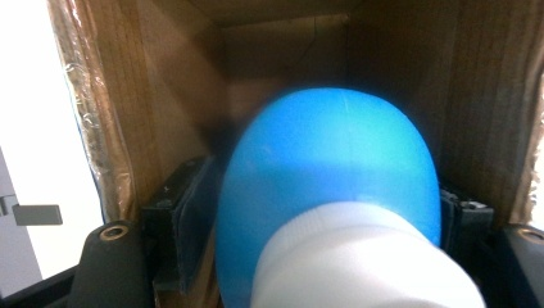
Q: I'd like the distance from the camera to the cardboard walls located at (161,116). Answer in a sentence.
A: The cardboard walls located at (161,116) sit about 8.9 centimeters away.
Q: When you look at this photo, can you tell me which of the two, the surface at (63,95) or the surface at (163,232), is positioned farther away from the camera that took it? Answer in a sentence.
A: I'd go with the surface at (63,95).
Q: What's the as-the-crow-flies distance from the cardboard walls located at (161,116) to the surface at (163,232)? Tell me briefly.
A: approx 4.1 centimeters
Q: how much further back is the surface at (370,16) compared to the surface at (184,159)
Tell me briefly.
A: 5.6 centimeters, approximately.
